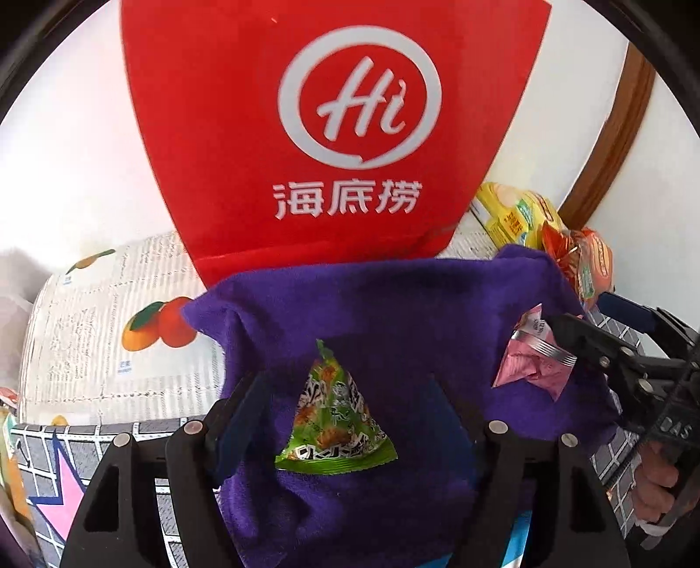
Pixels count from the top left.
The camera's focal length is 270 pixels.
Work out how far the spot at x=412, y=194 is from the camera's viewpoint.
6.5 in

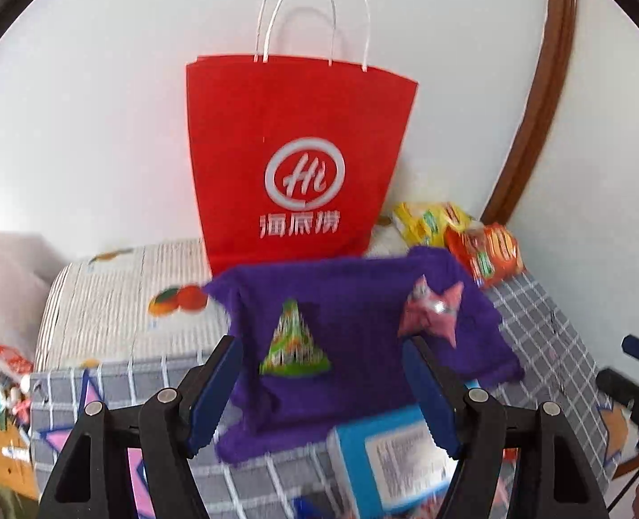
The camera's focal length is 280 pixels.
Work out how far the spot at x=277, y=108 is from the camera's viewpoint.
8.4 in

